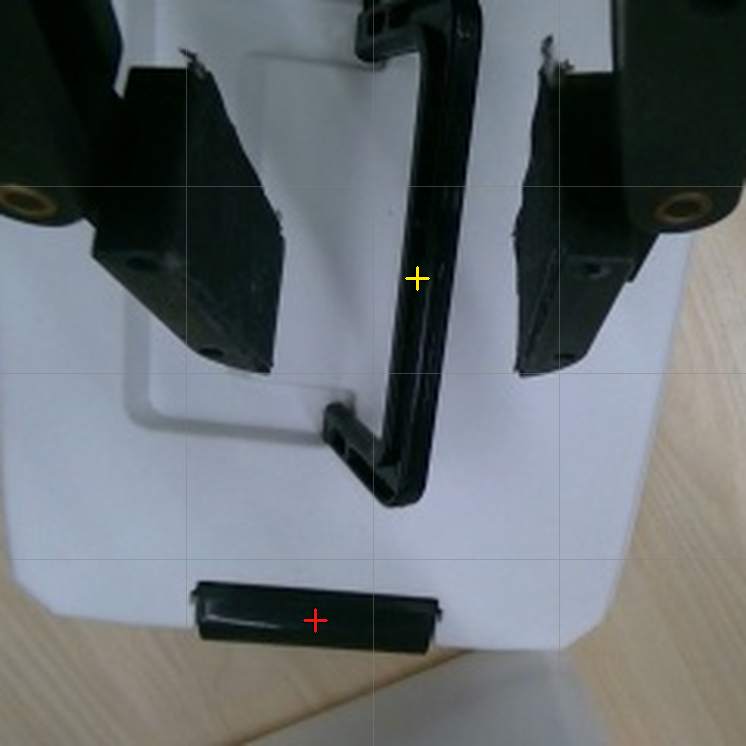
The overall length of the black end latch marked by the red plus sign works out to 0.07 m.
